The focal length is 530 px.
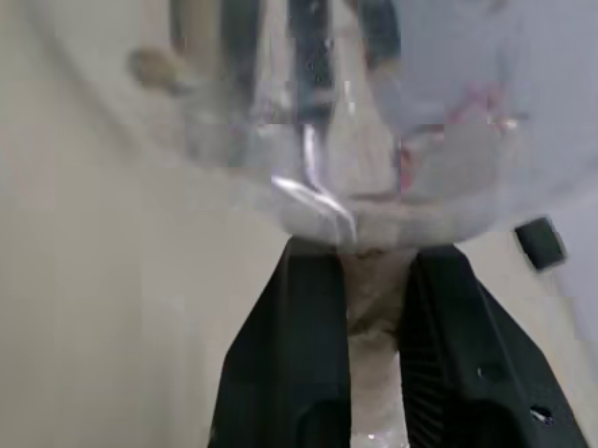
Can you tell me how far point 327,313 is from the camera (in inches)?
2.65

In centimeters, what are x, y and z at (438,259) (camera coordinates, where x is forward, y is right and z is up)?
(7.7, 2.0, -0.5)

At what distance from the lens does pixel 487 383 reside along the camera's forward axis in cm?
6.2

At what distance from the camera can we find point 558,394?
2.50 inches

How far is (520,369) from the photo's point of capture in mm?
65

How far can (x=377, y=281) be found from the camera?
7.7cm

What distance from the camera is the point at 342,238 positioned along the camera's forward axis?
76mm

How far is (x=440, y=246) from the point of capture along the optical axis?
79mm

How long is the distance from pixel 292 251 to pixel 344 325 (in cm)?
1.4

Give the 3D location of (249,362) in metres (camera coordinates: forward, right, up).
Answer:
(0.065, -0.006, -0.017)

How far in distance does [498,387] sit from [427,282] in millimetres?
17

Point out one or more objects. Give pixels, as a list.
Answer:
- bowl (423,41)

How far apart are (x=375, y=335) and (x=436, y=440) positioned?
0.019 m

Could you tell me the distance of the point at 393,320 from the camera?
8.0 cm
